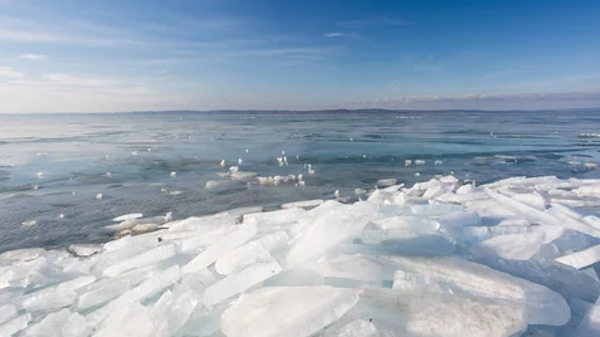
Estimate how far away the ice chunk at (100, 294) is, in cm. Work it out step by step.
Endpoints: (77, 309), (128, 278)
Real span ≈ 39.9 cm
Span in the image = √((128 - 77)² + (309 - 278)²) = 60 px
Focal length ≈ 370 px
Distance from the camera = focal length × real span / span in the image = 370 × 39.9 / 60 = 246.1 cm
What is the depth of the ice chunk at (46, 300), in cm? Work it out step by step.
Endpoints: (22, 304), (76, 296)
Real span ≈ 37.2 cm
Span in the image = √((76 - 22)² + (304 - 296)²) = 55 px
Distance from the camera = focal length × real span / span in the image = 370 × 37.2 / 55 = 250.3 cm
